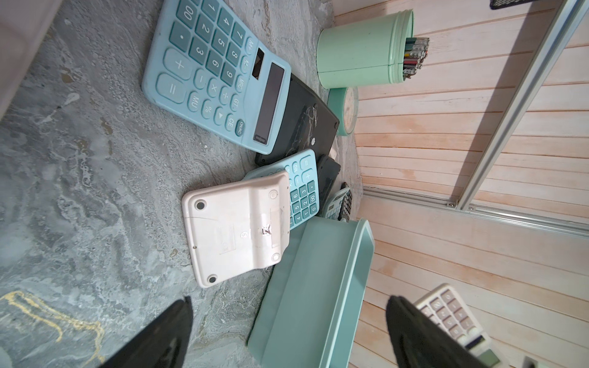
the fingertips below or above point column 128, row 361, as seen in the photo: Above
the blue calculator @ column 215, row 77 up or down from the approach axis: Up
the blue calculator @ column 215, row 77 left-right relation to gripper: Left
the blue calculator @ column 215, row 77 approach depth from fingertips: 17 centimeters
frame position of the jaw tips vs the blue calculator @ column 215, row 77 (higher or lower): Lower
